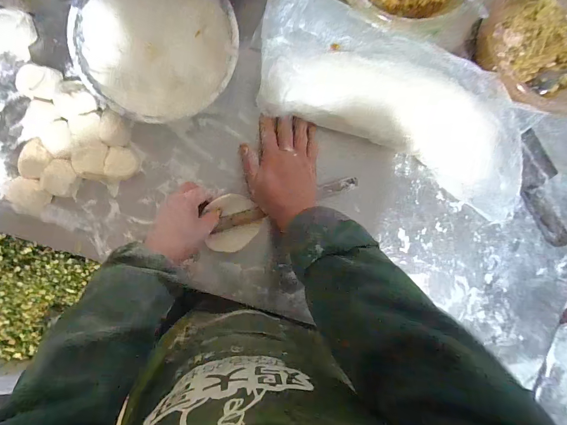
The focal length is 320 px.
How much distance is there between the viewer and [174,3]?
442 mm

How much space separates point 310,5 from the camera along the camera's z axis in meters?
0.473

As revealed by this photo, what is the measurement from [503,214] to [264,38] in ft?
1.634

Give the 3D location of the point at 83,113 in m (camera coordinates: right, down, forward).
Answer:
(-0.304, -0.150, 0.456)

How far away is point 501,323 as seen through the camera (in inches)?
24.80

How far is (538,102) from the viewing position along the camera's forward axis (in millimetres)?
540

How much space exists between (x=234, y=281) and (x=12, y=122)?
433 mm

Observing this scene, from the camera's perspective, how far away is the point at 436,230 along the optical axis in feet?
1.939

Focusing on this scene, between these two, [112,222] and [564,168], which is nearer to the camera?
[112,222]

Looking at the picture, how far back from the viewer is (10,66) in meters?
0.452

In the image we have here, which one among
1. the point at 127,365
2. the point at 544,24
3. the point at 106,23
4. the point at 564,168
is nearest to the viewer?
the point at 127,365

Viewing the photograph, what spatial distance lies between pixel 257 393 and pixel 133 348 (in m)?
0.159

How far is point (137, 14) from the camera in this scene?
44.3 cm

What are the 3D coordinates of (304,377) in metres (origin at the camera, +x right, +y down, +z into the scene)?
(0.019, 0.162, 0.316)

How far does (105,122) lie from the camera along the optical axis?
0.459 metres

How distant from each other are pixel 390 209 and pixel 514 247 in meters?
0.238

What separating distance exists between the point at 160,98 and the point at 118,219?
203 mm

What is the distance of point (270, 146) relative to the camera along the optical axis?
0.487 m

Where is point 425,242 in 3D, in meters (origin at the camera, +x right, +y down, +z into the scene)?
(0.247, 0.054, 0.591)

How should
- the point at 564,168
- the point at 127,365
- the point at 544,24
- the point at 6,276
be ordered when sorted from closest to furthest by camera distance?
the point at 127,365 < the point at 544,24 < the point at 564,168 < the point at 6,276

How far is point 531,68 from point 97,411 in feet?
2.467

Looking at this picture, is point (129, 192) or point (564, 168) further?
point (564, 168)
